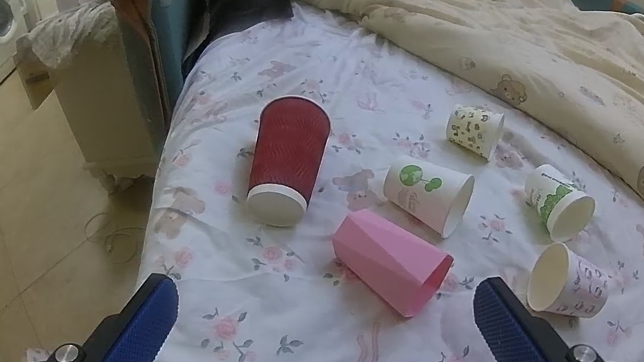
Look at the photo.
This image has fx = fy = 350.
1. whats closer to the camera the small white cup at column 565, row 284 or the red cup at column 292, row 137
The small white cup
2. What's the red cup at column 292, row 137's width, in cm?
Around 6.9 centimetres
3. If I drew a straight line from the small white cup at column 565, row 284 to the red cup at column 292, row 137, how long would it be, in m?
Around 0.305 metres
